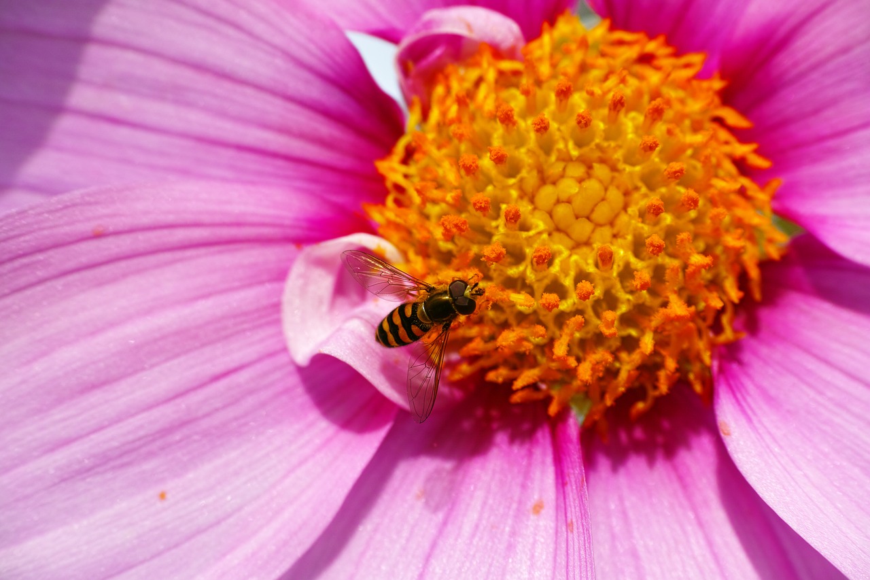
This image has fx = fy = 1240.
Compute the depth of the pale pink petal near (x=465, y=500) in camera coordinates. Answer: I'd estimate 9 centimeters.
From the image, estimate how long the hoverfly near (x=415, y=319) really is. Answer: Maybe 1 centimeter.
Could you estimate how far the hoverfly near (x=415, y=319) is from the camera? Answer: Looks like 8 centimeters.
